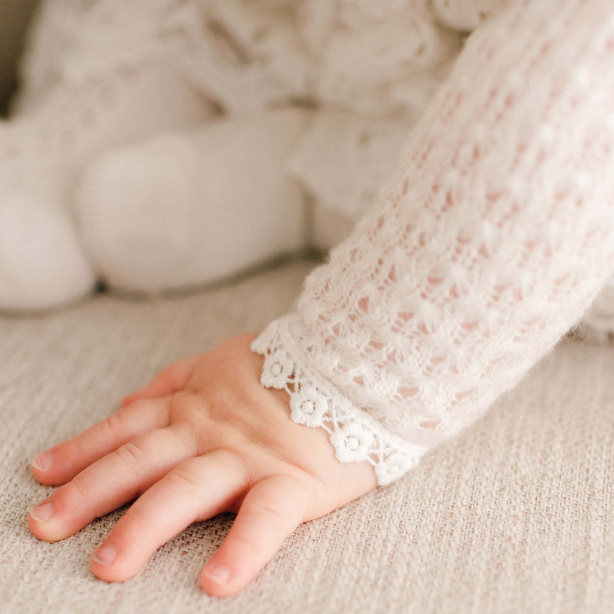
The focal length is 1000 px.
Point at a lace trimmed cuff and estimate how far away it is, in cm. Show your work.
Position in the image: (330, 408)
Endpoints: (255, 339), (403, 474)
Size in pixels = √((403 - 255)² + (474 - 339)²) = 200 px
Actual size ≈ 5.0 cm
Distance from the camera = focal length × actual size / size in pixels = 1000 × 5.0 / 200 = 25.0 cm
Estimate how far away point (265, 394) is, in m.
0.254
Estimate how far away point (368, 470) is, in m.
0.250
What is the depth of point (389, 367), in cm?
24.3
